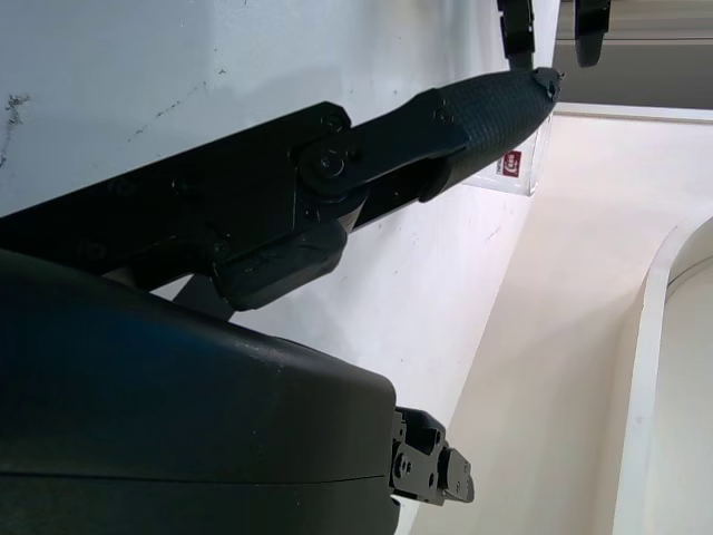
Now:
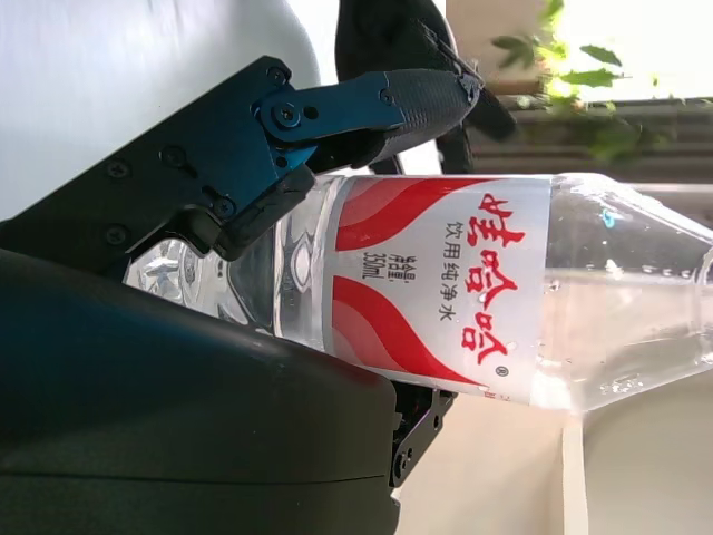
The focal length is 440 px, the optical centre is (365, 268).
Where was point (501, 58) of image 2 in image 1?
out of view
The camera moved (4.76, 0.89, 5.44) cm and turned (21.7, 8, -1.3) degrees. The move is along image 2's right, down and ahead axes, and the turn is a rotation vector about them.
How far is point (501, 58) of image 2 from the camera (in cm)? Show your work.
In image 1: out of view, so can't triangulate
Depth ~ 206.1 cm
